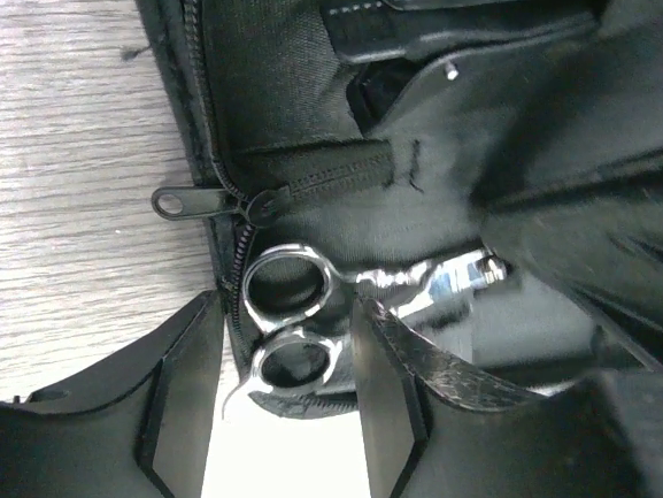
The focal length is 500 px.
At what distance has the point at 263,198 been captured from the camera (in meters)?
0.13

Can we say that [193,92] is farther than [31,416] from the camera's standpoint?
Yes

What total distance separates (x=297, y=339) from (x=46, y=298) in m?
0.07

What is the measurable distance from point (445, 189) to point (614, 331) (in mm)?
58

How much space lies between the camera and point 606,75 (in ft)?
0.49

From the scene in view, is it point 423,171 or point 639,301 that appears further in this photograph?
point 423,171

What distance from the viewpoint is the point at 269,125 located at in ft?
0.42

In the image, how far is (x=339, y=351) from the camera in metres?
0.17

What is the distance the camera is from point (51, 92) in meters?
0.11

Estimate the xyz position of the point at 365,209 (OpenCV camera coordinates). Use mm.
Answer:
(10, -11, 147)

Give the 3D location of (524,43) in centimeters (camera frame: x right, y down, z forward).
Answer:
(4.7, -5.0, 12.3)

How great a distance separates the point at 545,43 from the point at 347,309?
0.09 meters

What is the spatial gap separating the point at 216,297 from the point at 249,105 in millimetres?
53

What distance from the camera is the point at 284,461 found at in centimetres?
19.4

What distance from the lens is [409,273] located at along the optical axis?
0.530 feet

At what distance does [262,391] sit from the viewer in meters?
0.17

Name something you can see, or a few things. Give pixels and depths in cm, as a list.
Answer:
- zip case [288,59]: 12.1 cm

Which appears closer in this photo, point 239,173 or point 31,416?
point 31,416
